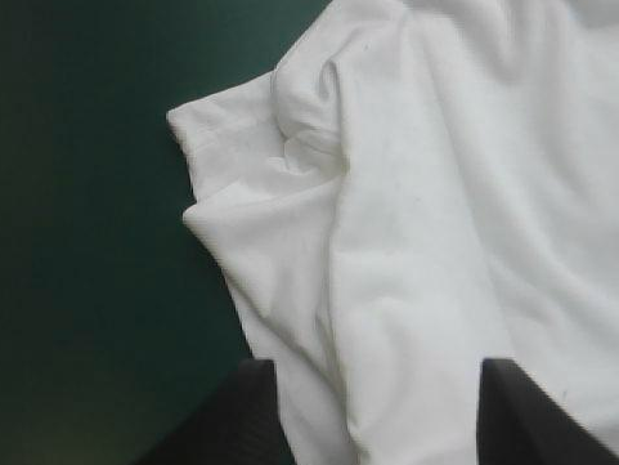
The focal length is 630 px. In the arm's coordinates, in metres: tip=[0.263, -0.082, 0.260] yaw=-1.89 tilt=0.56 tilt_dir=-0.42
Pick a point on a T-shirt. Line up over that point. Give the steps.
T-shirt: at (551, 189)
Where the gripper would land: (359, 382)
Error right in the picture ≈ 0.099 m
Error up in the picture ≈ 0.091 m
Picture right, in the arm's axes = (cos(yaw), sin(yaw)) = (cos(-1.89), sin(-1.89)) = (-0.314, -0.949)
Picture up, in the arm's axes = (-sin(yaw), cos(yaw)) = (0.949, -0.314)
Move = error right * picture right + error up * picture up = 0.099 * (-0.314, -0.949) + 0.091 * (0.949, -0.314) = (0.055, -0.123) m
Goal = tip + move = (0.263, -0.082) + (0.055, -0.123) = (0.318, -0.205) m
Distance to move = sqrt(0.055^2 + (-0.123)^2) = 0.135 m
Lined up before the move (within 0.02 m)? 0.135 >= 0.02, so no
